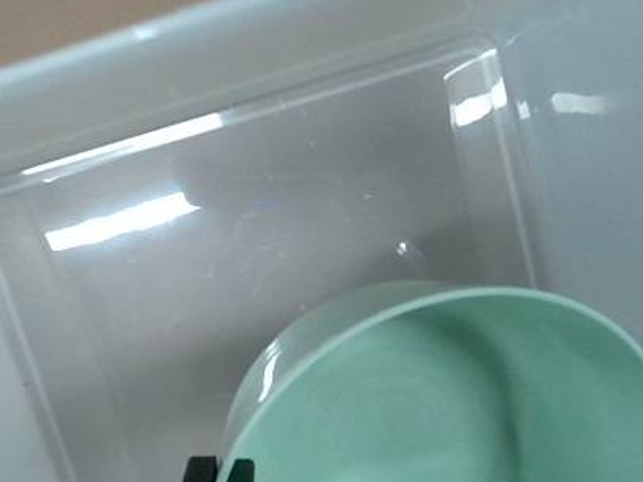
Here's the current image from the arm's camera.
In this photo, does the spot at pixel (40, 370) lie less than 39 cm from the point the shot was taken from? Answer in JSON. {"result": true}
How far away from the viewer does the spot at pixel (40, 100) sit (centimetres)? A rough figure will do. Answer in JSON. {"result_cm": 16}
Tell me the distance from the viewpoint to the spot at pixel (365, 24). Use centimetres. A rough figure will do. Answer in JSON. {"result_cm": 19}
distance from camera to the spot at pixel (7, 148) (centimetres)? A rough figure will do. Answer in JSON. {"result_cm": 19}
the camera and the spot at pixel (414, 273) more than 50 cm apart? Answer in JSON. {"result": false}
